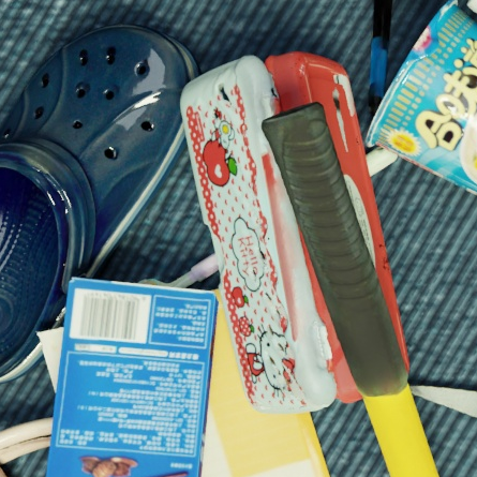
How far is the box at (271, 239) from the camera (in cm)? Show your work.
Edge pixels: (246, 56), (328, 406)
True span ≈ 21.2 cm
Span in pixels = √((328 - 246)² + (406 - 56)²) = 359 px
Focal length ≈ 980 px
Distance = focal length × true span / span in pixels = 980 × 21.2 / 359 = 57.9 cm
